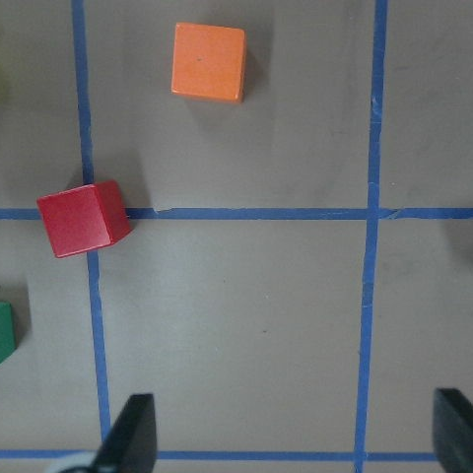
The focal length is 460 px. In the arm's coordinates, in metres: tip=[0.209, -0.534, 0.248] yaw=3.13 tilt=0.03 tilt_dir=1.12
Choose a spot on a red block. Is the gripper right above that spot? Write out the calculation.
Red block: pixel (85, 219)
Going straight down, the gripper lands at: (274, 263)
Gap right in the picture ~ -0.146 m
Gap up in the picture ~ 0.047 m
Picture right, in the arm's axes = (cos(yaw), sin(yaw)) = (cos(3.13), sin(3.13)) = (-1.000, 0.012)
Picture up, in the arm's axes = (-sin(yaw), cos(yaw)) = (-0.012, -1.000)
Move = gap right * picture right + gap up * picture up = -0.146 * (-1.000, 0.012) + 0.047 * (-0.012, -1.000) = (0.145, -0.049) m
New position = tip + move = (0.209, -0.534) + (0.145, -0.049) = (0.354, -0.583) m
Distance to move = sqrt(0.145**2 + (-0.049)**2) = 0.153 m
Lined up (within 0.02 m)? 0.153 >= 0.02, so no
